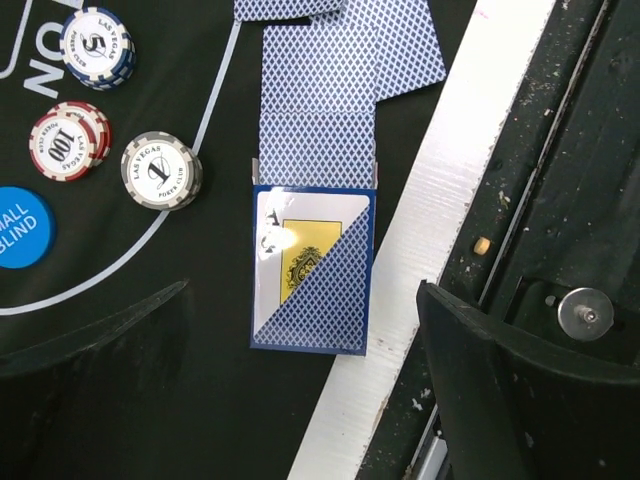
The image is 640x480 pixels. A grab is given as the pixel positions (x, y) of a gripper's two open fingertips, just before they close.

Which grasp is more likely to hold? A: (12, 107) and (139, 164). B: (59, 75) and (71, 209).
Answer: B

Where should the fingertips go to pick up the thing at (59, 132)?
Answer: [[48, 96], [96, 190]]

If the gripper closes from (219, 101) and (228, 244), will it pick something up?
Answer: No

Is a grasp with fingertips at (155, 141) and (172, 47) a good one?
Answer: No

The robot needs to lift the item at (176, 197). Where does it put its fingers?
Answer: [[159, 226], [180, 119]]

